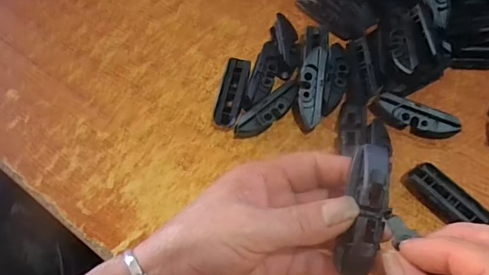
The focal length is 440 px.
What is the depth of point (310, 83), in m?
0.374
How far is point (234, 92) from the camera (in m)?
0.388
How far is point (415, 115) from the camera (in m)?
0.365
